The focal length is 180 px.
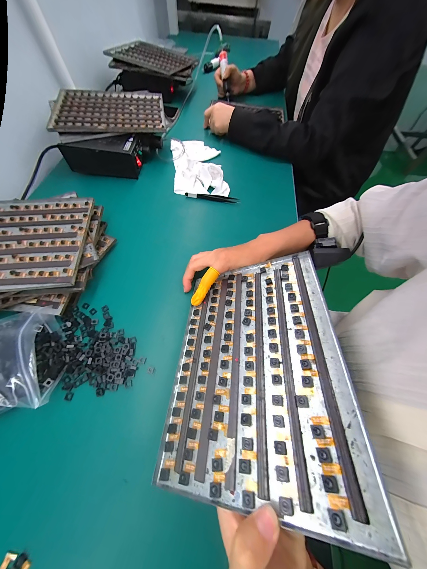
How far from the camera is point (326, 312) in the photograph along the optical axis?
197 mm

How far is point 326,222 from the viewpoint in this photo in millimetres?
311

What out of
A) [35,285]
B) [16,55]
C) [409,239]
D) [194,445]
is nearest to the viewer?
[194,445]

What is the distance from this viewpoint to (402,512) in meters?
0.148

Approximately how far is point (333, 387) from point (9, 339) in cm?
38.4

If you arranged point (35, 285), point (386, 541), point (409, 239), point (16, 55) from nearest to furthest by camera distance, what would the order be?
point (386, 541), point (409, 239), point (35, 285), point (16, 55)

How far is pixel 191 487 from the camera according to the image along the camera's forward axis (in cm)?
16.0

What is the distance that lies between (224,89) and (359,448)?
92.6 cm

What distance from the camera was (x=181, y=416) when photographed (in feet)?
0.663

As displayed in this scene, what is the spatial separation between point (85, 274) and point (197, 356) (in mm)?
217

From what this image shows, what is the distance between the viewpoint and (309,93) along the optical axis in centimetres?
52.7

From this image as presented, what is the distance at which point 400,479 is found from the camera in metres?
0.155

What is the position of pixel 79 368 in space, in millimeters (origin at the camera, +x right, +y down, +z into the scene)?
(-186, 117, 258)

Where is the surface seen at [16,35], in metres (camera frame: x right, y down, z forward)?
(-0.467, -0.589, 0.438)

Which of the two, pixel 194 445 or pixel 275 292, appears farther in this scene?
pixel 275 292

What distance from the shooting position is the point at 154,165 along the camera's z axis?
18.71 inches

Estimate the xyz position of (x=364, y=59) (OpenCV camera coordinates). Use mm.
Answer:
(404, -602, 494)

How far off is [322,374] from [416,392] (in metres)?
0.077

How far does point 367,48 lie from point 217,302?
76.7 cm

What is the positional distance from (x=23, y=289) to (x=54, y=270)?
0.044 meters

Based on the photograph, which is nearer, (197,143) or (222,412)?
(222,412)

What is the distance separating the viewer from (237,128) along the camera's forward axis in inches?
19.76

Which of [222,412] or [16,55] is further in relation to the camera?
[16,55]
